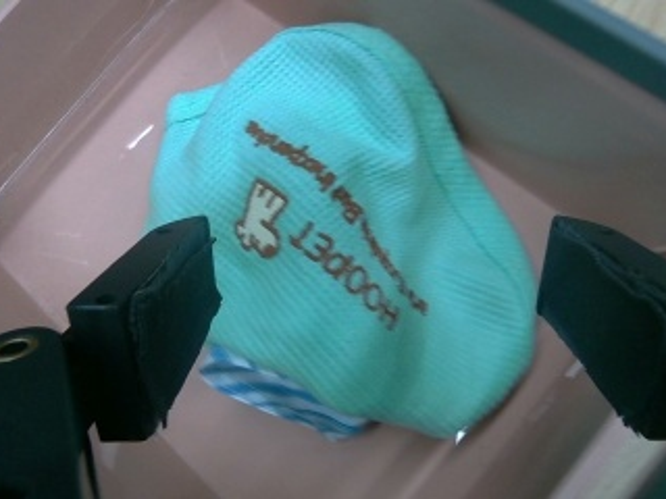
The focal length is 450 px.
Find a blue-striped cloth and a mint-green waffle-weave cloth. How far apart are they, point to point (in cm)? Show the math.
Blue-striped cloth: at (259, 387), depth ≈ 15.1 cm
Mint-green waffle-weave cloth: at (373, 275), depth ≈ 14.3 cm
Offset across the image ≈ 5.4 cm
Depth offset = 15.1 − 14.3 = 0.8 cm
Total distance = √(offset across the image² + depth offset²) = √(5.4² + 0.8²) = 5.5 cm
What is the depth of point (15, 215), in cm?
21.3
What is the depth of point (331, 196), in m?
0.14
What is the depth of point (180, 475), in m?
0.18
